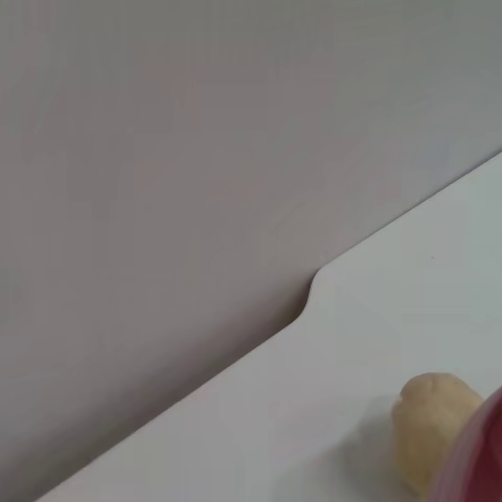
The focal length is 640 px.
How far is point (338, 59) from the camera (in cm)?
34.9
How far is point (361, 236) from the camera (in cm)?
49.3
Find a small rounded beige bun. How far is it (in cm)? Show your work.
Location: (434, 428)
Endpoints: (397, 469), (454, 375)
Size in pixels = √((454 − 397)² + (469 − 375)²) = 110 px
Physical size ≈ 5.7 cm
Distance from the camera = focal length × physical size ÷ size in pixels = 640 × 5.7 ÷ 110 = 33.2 cm
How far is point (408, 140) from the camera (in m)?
0.46
